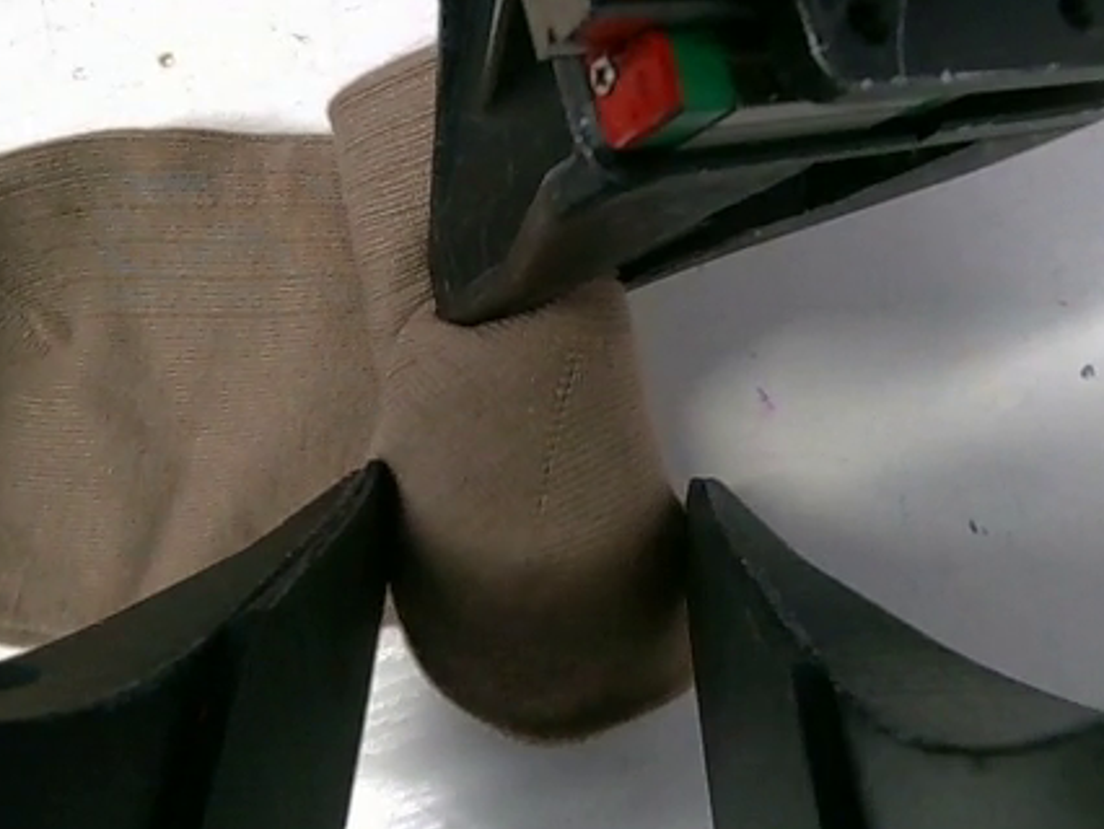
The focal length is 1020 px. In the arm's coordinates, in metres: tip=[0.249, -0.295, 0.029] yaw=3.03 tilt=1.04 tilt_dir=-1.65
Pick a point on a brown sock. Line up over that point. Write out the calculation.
Brown sock: pixel (537, 589)
Spot straight below the gripper: (536, 497)
Offset right in the picture ≈ 0.001 m
Offset up in the picture ≈ -0.013 m
Picture right, in the arm's axes = (cos(yaw), sin(yaw)) = (cos(3.03), sin(3.03)) = (-0.994, 0.111)
Picture up, in the arm's axes = (-sin(yaw), cos(yaw)) = (-0.111, -0.994)
Move = offset right × picture right + offset up × picture up = 0.001 × (-0.994, 0.111) + (-0.013) × (-0.111, -0.994) = (0.000, 0.013) m
New position = tip + move = (0.249, -0.295) + (0.000, 0.013) = (0.249, -0.282) m
Distance to move = √(0.000² + 0.013²) = 0.013 m
Lined up to begin with (within 0.02 m)? 0.013 < 0.02, so yes
